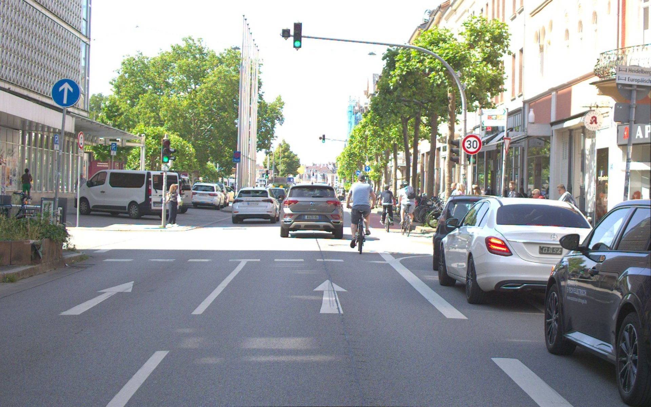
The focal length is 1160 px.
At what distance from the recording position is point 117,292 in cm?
1625

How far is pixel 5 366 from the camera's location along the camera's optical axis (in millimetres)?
9656

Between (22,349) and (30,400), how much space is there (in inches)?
103

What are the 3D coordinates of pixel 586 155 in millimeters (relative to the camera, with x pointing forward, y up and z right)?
(45226, 1706, 10232)

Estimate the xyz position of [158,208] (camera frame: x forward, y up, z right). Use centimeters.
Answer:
(4618, -36, -657)

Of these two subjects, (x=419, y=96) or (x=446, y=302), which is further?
(x=419, y=96)

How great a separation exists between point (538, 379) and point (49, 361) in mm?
4155

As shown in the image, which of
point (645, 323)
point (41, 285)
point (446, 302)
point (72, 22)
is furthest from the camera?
point (72, 22)

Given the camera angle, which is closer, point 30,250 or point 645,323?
point 645,323

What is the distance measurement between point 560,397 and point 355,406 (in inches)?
67.7

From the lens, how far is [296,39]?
37562 mm

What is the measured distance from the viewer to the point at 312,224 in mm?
31779

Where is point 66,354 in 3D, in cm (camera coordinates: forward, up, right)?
(1025, -136, -226)

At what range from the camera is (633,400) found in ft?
27.0

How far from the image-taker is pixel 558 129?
4781cm

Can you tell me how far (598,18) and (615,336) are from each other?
35.2 meters

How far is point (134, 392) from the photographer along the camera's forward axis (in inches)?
335

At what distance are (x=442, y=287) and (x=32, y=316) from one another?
6.94m

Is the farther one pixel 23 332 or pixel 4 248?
pixel 4 248

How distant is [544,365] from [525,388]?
51.7 inches

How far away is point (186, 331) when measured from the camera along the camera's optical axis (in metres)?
12.0

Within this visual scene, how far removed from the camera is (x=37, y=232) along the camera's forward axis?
20595 millimetres

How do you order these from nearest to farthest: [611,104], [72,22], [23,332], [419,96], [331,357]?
[331,357], [23,332], [611,104], [419,96], [72,22]
